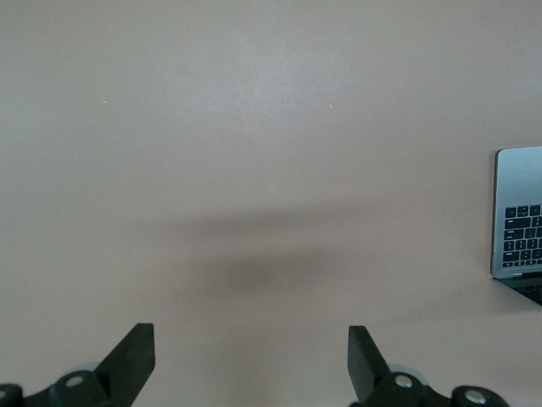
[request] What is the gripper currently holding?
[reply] Nothing; it is empty.
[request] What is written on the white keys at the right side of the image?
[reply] The keys at the right side are black, not white.
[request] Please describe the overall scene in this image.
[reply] The view shows a plain, pale surface that is mostly empty, with soft shadows across its middle. Part of a silver laptop with black keys is visible at the right edge. Two dark gripper fingers extend into view from the bottom.
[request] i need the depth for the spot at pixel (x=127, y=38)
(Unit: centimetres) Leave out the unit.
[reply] 46.7
